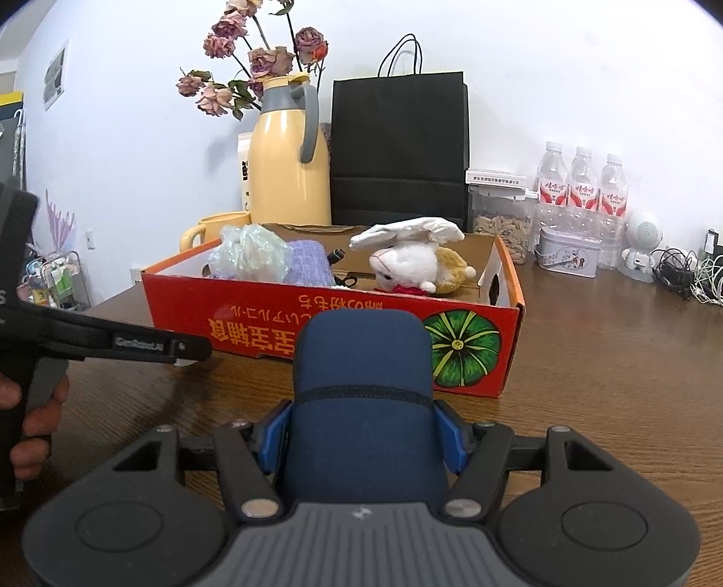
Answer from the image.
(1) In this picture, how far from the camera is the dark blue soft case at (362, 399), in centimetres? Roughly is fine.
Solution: 12 centimetres.
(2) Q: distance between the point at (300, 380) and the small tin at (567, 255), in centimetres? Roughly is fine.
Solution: 52 centimetres.
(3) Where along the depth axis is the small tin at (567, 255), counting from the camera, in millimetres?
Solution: 495 millimetres.
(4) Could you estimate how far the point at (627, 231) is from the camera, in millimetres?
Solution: 510 millimetres.
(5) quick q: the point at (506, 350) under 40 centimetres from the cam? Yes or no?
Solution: Yes.
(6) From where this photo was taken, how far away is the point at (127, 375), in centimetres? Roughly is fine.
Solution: 25 centimetres.
